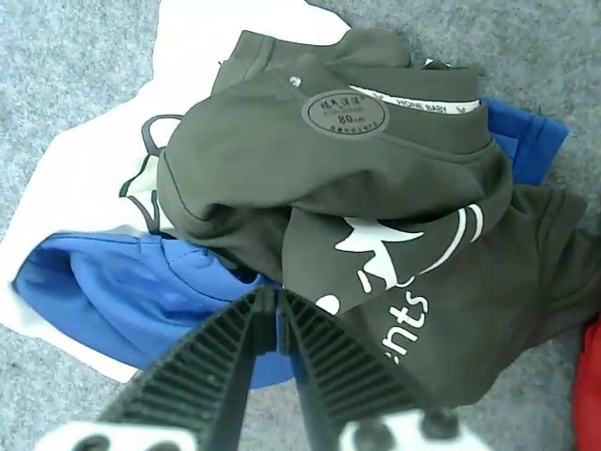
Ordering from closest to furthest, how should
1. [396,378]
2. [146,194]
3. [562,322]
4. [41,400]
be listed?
1. [396,378]
2. [146,194]
3. [562,322]
4. [41,400]

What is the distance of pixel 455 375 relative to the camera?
0.212m

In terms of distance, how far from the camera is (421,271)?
172 millimetres

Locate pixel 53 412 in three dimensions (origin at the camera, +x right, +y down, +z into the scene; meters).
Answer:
(-0.164, 0.125, 0.284)

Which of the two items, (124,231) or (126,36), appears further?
(126,36)

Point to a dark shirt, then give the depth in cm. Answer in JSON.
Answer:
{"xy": [376, 188], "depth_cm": 16.2}

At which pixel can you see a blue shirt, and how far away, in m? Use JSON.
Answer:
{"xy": [123, 291], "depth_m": 0.179}

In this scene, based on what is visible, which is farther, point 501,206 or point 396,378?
point 501,206

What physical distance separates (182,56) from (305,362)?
18.8 cm

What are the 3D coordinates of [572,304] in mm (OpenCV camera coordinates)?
(148, 42, 229)

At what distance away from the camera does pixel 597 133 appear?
0.238m

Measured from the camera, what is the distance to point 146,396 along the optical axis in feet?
0.281

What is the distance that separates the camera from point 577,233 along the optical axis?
225 millimetres

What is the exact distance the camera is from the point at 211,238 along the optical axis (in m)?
0.168

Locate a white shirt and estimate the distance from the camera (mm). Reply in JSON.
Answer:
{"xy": [84, 168], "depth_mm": 188}

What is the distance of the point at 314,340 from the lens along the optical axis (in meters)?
0.107

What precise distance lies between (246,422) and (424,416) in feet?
0.730

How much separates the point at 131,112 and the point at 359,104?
0.341ft

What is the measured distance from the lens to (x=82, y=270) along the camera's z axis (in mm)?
179

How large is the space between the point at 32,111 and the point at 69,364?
0.164 metres
